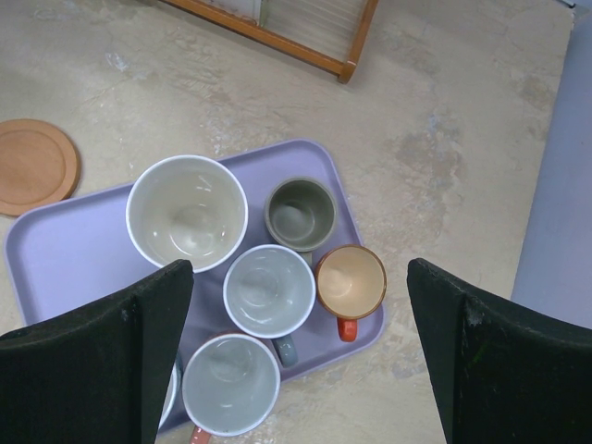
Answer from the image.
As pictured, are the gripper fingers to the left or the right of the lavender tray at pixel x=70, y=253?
right
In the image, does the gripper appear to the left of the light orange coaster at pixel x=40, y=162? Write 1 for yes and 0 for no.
0
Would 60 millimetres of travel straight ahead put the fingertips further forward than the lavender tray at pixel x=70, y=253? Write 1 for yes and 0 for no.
0
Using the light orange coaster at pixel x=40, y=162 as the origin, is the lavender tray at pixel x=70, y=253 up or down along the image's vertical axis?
down
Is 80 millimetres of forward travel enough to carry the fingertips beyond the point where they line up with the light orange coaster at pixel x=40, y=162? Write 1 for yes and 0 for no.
0
